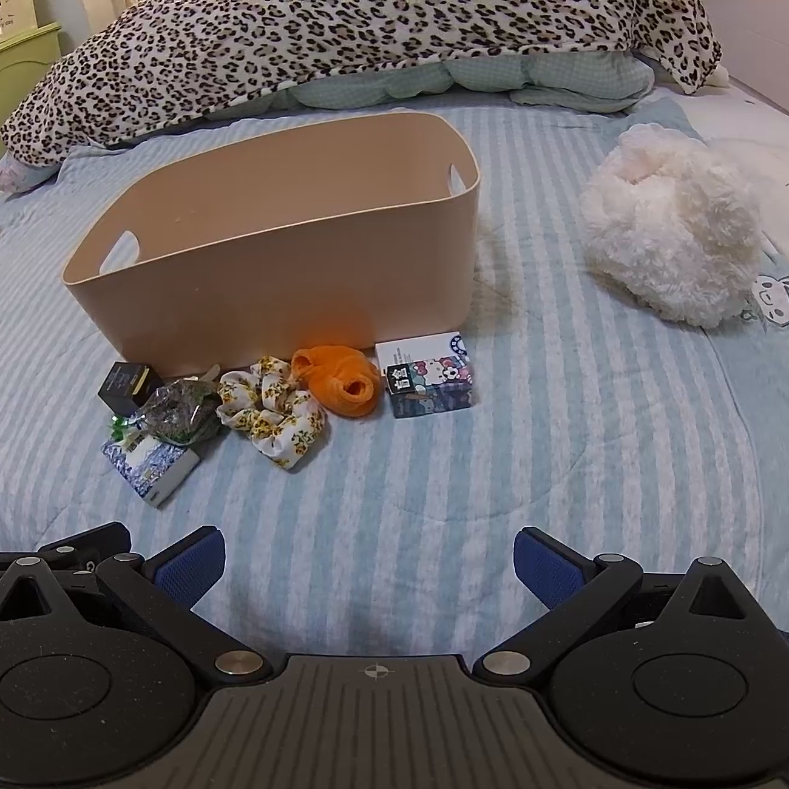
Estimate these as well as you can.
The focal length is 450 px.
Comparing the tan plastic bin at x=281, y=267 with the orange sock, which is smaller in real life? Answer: The orange sock
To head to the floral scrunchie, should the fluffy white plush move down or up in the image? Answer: Down
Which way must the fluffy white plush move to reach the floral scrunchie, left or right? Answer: Left
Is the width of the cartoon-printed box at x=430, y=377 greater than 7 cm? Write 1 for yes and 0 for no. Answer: 0
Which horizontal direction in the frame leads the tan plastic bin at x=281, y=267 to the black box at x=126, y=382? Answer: Left
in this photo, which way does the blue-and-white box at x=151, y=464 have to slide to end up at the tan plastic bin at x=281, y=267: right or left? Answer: Right
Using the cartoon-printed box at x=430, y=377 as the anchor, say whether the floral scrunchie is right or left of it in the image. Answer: Left
